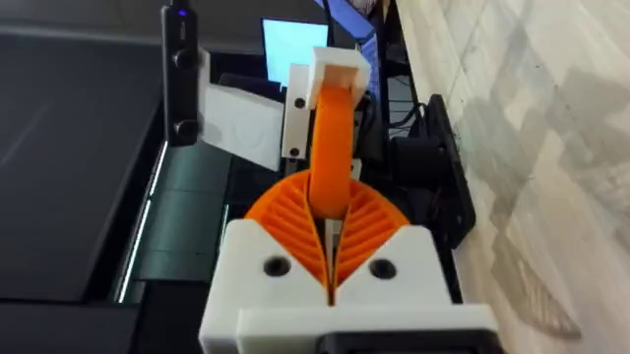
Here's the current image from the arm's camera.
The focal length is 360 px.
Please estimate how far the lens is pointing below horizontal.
~2°
